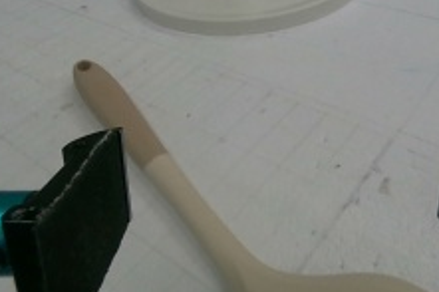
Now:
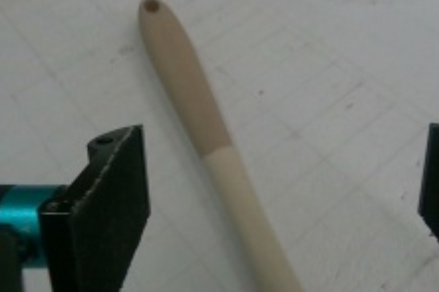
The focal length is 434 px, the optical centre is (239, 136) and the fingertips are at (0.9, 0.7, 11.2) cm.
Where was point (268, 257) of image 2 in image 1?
[213, 232]
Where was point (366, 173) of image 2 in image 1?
[284, 155]
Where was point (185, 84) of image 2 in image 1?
[122, 118]
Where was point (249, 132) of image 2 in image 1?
[182, 145]
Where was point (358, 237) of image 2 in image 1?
[286, 201]
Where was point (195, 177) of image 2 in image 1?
[139, 186]
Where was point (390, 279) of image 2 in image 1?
[317, 226]
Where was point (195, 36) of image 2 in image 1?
[126, 85]
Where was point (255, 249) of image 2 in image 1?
[201, 228]
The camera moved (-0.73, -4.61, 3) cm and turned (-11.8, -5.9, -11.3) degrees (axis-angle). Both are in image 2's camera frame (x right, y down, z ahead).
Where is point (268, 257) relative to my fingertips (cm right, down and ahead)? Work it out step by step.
Match in image 1: (213, 232)
Lens distortion: small
Without the rotation = (213, 232) rotated by (11.8, 5.9, 11.3) degrees = (249, 139)
Parallax in y = 139 − 257 = -118 px
Pixels from centre = 139 − 136 = 3 px
Depth = (focal length × move down − pixels from centre × move ahead) / parallax = (434 × (-4.61) − 3 × 3) / (-118) = (-2000.74 − 9) / (-118) = -2009.74 / (-118) = 17.0 cm
Right of the camera = (x − centre x) × depth / focal length = (268 − 239) × 17.0 / 434 = 1.1 cm
Down from the camera = (y − centre y) × depth / focal length = (257 − 136) × 17.0 / 434 = 4.7 cm
Offset = (right, down, depth) − fingertips = (1.1, 4.7, 17.0) − (0.9, 0.7, 11.2) = (0.2, 4.0, 5.8) cm
Is that point where the fingertips would close? no
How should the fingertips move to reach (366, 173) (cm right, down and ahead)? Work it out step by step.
Match in image 1: (284, 155)
Lens distortion: small
Without the rotation = (284, 155) rotated by (11.8, 5.9, 11.3) degrees = (335, 78)
Parallax in y = 78 − 173 = -95 px
Pixels from centre = 78 − 136 = -58 px
Depth = (focal length × move down − pixels from centre × move ahead) / parallax = (434 × (-4.61) − (-58) × 3) / (-95) = (-2000.74 − (-174)) / (-95) = -1826.74 / (-95) = 19.2 cm
Right of the camera = (x − centre x) × depth / focal length = (366 − 239) × 19.2 / 434 = 5.6 cm
Down from the camera = (y − centre y) × depth / focal length = (173 − 136) × 19.2 / 434 = 1.6 cm
Offset = (right, down, depth) − fingertips = (5.6, 1.6, 19.2) − (0.9, 0.7, 11.2) = (4.7, 0.9, 8.0) cm
Is that point where the fingertips would close? no
